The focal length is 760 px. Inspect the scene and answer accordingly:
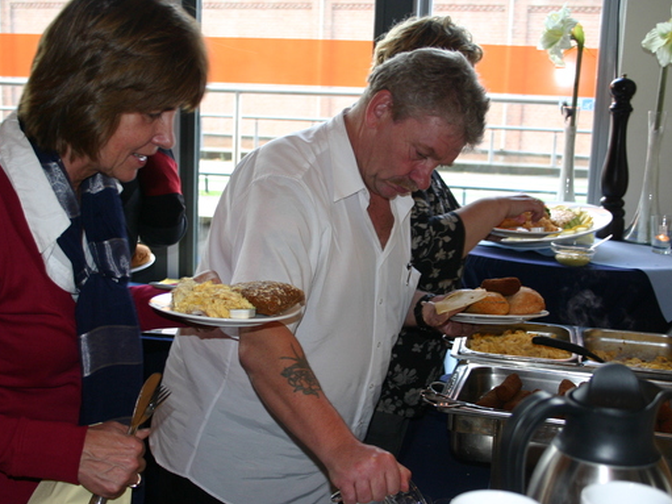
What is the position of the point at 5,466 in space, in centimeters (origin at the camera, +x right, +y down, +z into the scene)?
(-47, 31, 108)

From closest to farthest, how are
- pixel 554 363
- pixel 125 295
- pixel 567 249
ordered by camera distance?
1. pixel 125 295
2. pixel 554 363
3. pixel 567 249

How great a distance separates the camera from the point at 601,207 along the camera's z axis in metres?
3.26

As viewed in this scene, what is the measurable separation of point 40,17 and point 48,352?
378 centimetres

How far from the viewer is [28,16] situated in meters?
4.43

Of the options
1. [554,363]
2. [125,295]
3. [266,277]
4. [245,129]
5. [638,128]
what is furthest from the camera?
[245,129]

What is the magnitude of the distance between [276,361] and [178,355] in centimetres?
46

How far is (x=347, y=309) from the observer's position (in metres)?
1.39

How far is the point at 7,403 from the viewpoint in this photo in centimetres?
119

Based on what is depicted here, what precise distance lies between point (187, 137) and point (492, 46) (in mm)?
1713

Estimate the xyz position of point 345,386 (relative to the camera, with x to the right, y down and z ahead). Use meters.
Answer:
(0.02, 0.25, 1.42)

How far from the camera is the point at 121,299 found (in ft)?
4.64

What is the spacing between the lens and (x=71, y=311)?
1285 millimetres

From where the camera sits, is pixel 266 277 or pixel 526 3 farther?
pixel 526 3

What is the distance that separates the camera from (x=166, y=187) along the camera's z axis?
94.8 inches

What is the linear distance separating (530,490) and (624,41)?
315cm

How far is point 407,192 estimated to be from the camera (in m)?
1.49

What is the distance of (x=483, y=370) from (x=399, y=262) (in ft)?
1.14

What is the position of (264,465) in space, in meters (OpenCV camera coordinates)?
(-0.13, 0.40, 1.41)

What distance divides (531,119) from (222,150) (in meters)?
1.74

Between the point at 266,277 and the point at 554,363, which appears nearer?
the point at 266,277

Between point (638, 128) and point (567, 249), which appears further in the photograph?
point (638, 128)

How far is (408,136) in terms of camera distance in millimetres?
1362
